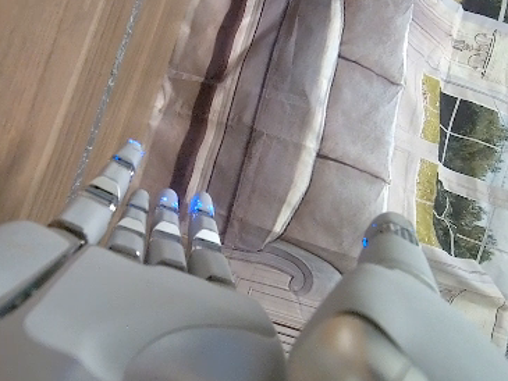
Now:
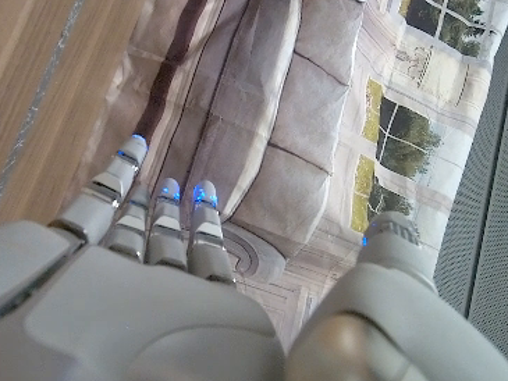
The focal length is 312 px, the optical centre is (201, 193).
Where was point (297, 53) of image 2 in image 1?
[342, 57]
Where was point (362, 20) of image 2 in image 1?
[412, 13]
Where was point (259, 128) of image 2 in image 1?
[306, 140]
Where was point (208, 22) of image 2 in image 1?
[245, 37]
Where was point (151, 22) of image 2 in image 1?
[188, 44]
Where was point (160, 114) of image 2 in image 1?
[203, 134]
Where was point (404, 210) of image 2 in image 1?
[476, 215]
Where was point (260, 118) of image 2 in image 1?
[307, 130]
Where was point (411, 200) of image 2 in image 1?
[483, 204]
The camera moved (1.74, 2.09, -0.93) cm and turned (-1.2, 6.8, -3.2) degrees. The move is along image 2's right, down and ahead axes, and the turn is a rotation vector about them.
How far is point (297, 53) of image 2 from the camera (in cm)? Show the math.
Same point in image 1: (342, 57)
Lens distortion: small, but non-square pixels can throw off triangulation
Estimated depth ≈ 61.5 cm
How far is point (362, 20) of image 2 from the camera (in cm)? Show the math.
Same point in image 1: (412, 13)
Lens distortion: small, but non-square pixels can throw off triangulation
Estimated depth ≈ 68.9 cm
